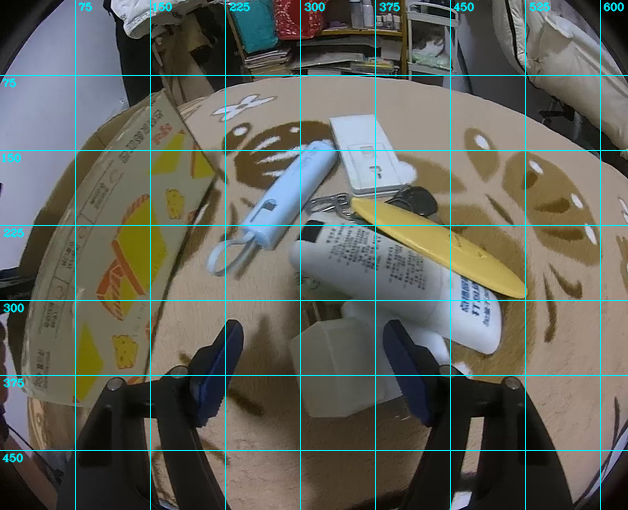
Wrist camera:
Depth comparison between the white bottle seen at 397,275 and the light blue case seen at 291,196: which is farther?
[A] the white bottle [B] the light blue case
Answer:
[B] the light blue case
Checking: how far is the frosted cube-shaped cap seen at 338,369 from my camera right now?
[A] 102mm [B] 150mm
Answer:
[A] 102mm
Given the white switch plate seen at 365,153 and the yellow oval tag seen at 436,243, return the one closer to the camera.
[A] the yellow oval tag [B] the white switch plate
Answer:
[A] the yellow oval tag
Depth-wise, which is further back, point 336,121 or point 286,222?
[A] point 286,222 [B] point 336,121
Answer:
[B] point 336,121
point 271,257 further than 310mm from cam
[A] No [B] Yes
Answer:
[A] No
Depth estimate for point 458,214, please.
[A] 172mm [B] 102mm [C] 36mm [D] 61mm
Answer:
[A] 172mm
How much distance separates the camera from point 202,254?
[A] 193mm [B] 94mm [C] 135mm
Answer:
[A] 193mm
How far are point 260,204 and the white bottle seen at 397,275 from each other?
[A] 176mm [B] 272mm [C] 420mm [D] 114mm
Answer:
[D] 114mm
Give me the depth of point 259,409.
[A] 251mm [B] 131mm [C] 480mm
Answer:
[B] 131mm
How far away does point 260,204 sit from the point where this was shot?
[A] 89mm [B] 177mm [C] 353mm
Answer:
[B] 177mm
